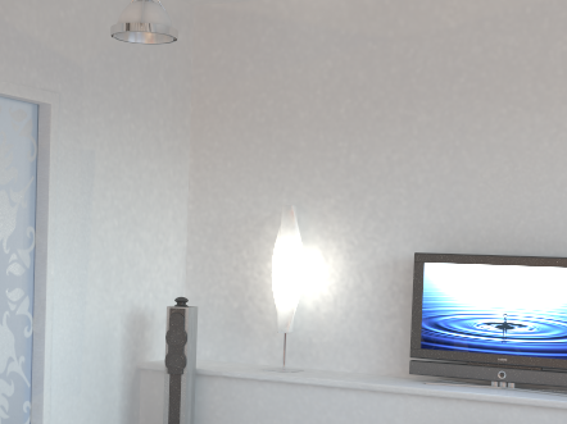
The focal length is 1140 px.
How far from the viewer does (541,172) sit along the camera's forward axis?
314 inches

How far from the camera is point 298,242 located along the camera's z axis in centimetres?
846

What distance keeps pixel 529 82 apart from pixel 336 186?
1.61m

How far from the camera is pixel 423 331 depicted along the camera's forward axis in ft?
26.4

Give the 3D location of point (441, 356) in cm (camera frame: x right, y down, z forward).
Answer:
(112, 102, 797)

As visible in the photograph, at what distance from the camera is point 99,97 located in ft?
27.0

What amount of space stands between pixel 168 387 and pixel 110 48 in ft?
8.18

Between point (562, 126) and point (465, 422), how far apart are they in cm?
215

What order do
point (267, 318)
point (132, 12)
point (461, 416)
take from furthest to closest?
1. point (267, 318)
2. point (461, 416)
3. point (132, 12)

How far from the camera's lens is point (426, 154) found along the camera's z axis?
837 cm

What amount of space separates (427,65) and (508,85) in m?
0.63

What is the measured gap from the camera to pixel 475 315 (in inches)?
310

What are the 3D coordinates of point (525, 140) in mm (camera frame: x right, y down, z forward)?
(1687, -495, 8044)

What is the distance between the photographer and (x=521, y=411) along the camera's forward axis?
24.0 ft

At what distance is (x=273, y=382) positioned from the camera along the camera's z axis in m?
8.17

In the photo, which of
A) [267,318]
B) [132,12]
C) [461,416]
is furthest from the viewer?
[267,318]

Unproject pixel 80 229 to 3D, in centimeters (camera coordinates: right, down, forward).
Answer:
(-143, 13, 804)

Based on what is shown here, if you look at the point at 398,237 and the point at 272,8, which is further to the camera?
the point at 272,8

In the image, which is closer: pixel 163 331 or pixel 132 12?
pixel 132 12

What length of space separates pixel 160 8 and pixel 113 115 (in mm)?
2028

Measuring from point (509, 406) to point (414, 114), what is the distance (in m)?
2.31

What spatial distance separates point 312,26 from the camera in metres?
8.86
